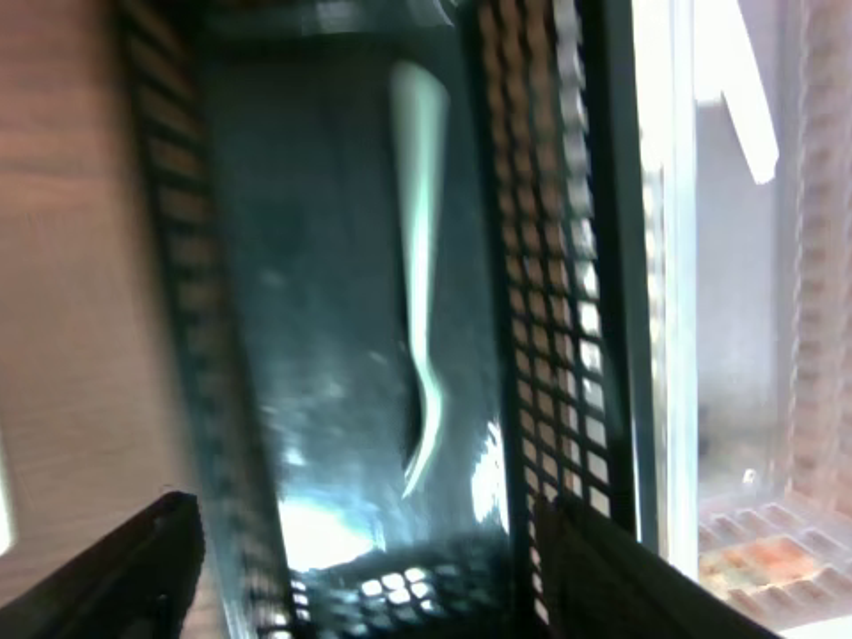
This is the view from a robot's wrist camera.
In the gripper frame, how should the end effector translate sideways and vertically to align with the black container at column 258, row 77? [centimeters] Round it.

4 centimeters to the left, 6 centimeters up.

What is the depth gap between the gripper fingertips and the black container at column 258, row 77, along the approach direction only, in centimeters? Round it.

15 centimeters.

